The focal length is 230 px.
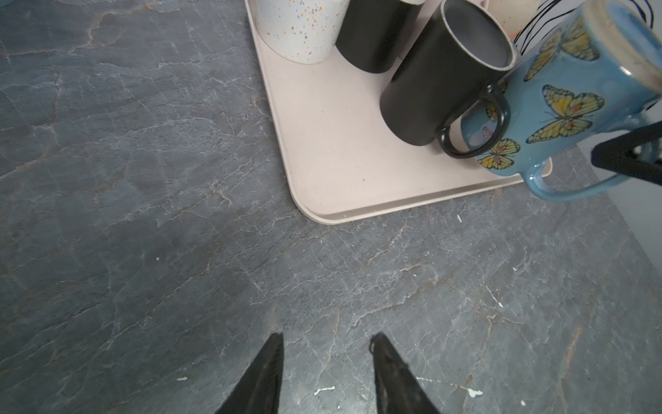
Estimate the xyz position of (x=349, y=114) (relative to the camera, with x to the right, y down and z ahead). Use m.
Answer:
(0.022, -0.097, 0.249)

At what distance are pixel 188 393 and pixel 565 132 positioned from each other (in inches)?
12.46

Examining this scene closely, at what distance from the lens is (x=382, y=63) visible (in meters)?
0.273

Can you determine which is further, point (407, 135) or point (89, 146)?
point (407, 135)

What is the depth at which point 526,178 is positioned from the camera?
0.732ft

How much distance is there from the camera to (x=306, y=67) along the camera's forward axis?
9.87 inches

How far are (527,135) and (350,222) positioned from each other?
164mm

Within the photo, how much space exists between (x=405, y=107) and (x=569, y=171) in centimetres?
32.8

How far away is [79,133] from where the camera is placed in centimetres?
16.6

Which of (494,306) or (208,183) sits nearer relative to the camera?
(208,183)

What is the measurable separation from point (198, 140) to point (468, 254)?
0.278 metres

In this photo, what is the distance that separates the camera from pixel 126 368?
0.442 ft

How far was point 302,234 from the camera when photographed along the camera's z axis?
194 millimetres

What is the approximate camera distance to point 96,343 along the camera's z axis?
0.441 ft

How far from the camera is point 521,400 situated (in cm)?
21.1

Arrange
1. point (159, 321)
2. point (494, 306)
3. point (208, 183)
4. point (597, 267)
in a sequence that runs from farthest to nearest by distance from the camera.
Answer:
point (597, 267) > point (494, 306) > point (208, 183) > point (159, 321)

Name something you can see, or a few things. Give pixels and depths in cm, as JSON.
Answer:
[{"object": "white speckled mug", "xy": [297, 32], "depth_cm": 22.1}, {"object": "beige plastic tray", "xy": [333, 143], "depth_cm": 23.0}, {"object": "matte black cylindrical mug", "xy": [429, 82], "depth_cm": 20.7}]

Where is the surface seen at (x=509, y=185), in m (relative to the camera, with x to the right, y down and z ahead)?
(0.235, -0.030, 0.303)
